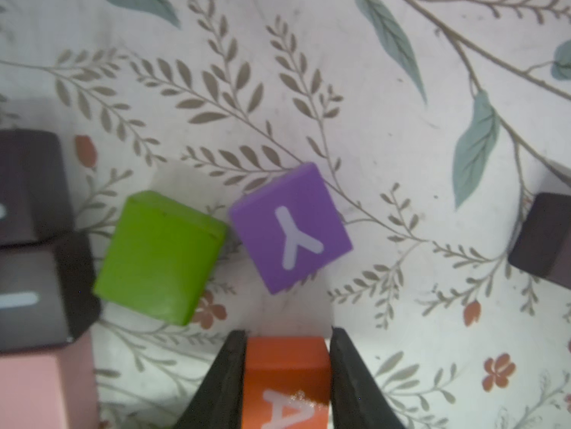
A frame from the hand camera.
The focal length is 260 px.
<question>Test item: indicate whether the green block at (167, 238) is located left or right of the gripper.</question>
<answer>Left.</answer>
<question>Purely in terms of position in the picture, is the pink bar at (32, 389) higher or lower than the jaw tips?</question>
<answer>Lower.</answer>
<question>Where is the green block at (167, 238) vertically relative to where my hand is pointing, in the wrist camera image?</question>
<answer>Up by 4.4 centimetres.</answer>
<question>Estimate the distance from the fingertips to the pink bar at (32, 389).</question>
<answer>8.1 centimetres.</answer>
